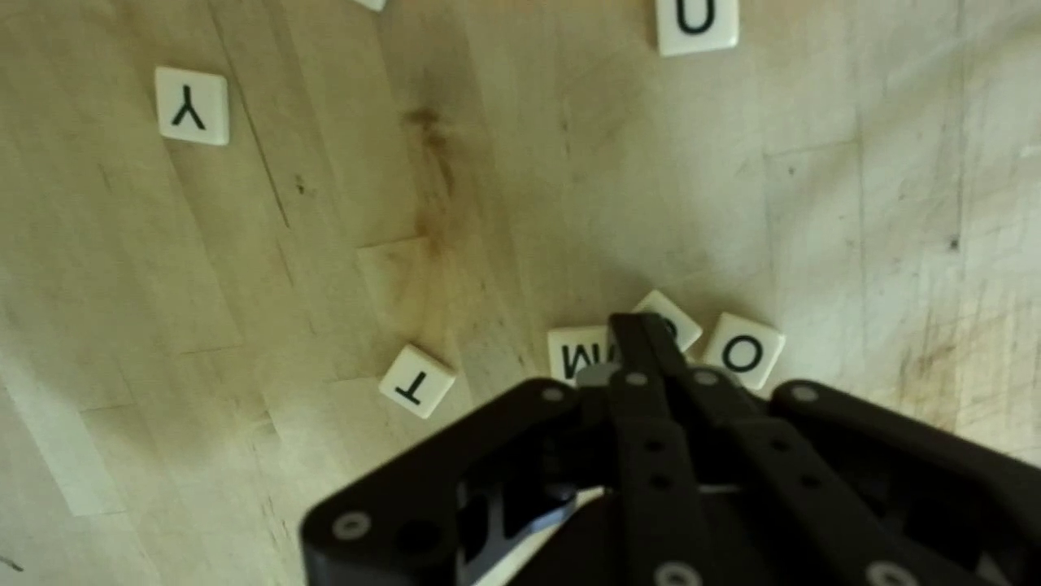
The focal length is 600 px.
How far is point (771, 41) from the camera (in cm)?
14.6
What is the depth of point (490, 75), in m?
0.16
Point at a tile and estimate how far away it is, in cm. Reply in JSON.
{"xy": [682, 324], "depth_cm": 17.1}
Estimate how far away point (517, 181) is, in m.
0.17
